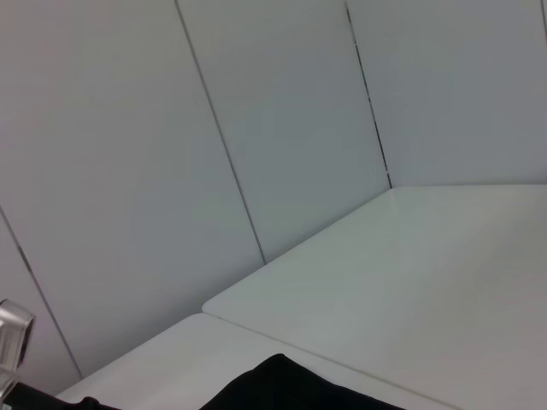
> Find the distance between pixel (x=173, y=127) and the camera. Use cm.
approximately 91.4 centimeters
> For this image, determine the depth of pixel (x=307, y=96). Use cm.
approximately 106.5 centimeters
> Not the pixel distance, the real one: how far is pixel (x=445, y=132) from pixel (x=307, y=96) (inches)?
approximately 11.5 inches
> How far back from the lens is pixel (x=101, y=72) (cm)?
approximately 83.7 centimeters
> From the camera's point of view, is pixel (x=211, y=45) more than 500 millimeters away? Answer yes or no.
yes
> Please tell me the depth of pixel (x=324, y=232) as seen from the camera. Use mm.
approximately 1096 millimeters
